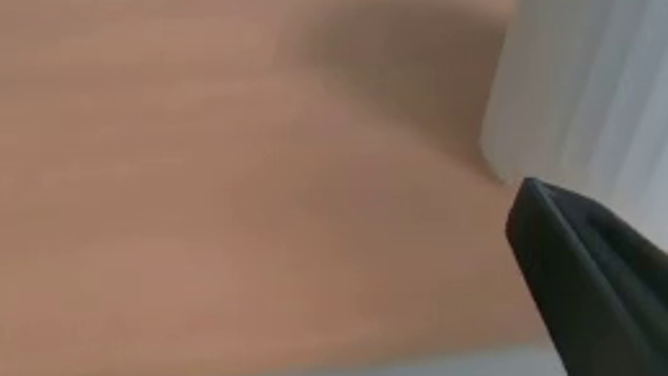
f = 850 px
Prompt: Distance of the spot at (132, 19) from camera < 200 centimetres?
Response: yes

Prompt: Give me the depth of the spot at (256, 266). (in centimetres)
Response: 41.3 centimetres

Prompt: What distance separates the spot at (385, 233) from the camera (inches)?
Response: 17.7 inches

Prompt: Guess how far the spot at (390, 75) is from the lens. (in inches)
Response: 23.3 inches

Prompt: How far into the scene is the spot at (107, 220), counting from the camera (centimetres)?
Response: 43.0 centimetres

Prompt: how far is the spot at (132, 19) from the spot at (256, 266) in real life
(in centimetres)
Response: 30.2 centimetres

